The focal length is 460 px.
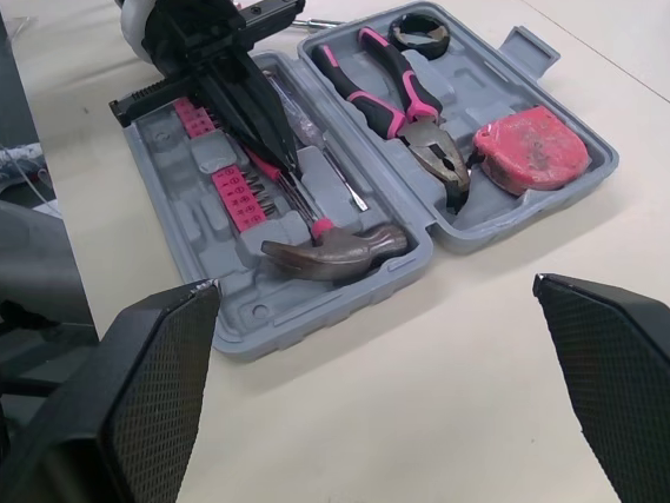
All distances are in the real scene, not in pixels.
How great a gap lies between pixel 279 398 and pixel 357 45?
0.851ft

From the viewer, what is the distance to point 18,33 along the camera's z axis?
376mm

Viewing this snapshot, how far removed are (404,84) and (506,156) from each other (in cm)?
8.5

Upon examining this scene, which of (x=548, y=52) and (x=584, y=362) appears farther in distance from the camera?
(x=548, y=52)

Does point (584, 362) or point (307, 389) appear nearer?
point (584, 362)

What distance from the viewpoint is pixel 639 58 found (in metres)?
0.36

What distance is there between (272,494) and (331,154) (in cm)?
18.4

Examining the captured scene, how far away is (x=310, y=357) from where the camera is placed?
0.23 m

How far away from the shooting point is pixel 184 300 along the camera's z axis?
0.273ft

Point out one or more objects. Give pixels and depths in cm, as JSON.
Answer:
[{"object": "tool case", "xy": [320, 300], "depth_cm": 22.1}]

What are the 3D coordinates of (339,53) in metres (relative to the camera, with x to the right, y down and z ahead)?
(0.003, -0.146, 0.340)

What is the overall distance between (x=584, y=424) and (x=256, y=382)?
6.34 inches

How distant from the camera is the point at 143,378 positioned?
6.4 centimetres

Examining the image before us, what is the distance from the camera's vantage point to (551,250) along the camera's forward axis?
0.26 metres

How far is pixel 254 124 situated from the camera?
25.6cm

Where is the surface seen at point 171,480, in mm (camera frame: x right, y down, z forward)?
(-26, 36, 74)

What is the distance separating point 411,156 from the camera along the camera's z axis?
0.908 feet

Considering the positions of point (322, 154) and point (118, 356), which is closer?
point (118, 356)
